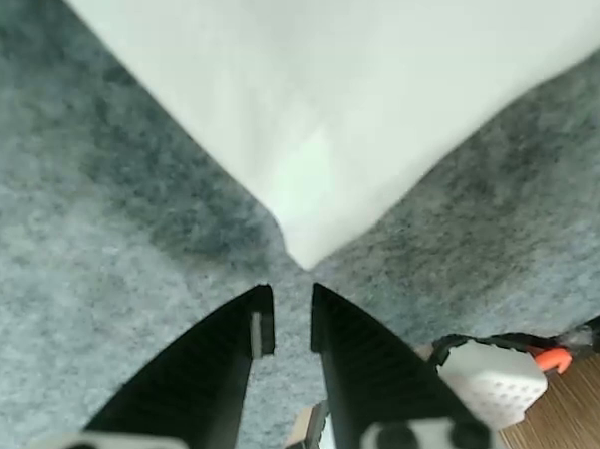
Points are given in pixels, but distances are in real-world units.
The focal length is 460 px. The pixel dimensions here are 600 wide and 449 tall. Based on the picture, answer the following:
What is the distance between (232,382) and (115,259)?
0.038 meters

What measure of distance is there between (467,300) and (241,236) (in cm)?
9.3

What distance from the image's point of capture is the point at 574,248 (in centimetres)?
16.0

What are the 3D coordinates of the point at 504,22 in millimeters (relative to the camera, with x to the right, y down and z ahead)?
(37, -37, 84)

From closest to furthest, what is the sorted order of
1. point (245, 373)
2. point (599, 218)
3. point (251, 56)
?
point (251, 56)
point (245, 373)
point (599, 218)

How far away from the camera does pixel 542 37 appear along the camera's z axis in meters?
0.088

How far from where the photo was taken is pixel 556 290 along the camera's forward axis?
7.07 inches

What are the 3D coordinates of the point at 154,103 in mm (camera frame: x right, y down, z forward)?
(-25, -21, 79)

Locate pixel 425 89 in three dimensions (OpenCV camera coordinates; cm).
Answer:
(2.5, -2.7, 9.1)

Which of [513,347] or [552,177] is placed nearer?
[552,177]

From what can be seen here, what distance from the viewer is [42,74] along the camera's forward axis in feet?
0.231

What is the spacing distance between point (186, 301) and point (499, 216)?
92mm

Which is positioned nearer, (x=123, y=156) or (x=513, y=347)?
(x=123, y=156)

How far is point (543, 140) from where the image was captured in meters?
0.114

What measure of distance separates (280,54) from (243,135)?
0.018 metres

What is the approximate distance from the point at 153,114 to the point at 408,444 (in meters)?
0.069

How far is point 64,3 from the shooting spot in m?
0.064

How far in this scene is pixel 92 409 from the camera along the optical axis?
14.2 cm

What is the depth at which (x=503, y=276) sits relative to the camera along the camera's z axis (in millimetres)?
160

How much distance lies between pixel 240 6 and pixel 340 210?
0.053 metres

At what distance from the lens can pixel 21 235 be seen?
9.2cm

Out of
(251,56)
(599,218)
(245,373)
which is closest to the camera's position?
(251,56)
